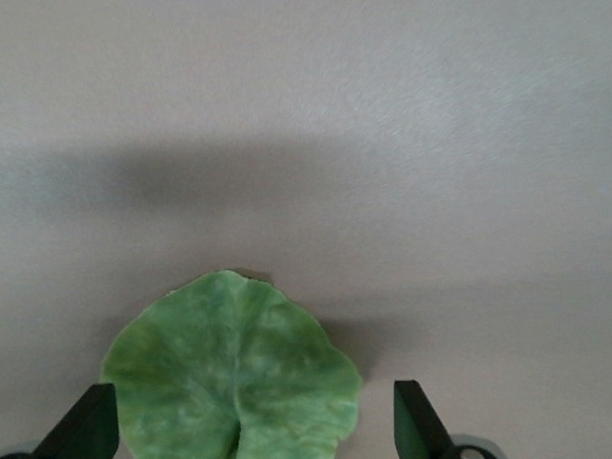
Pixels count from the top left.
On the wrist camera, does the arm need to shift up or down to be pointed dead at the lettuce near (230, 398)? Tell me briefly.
Direction: down.
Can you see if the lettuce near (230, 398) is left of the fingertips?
yes
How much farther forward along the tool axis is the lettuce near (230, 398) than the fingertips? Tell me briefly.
The lettuce near (230, 398): 5.2 cm.
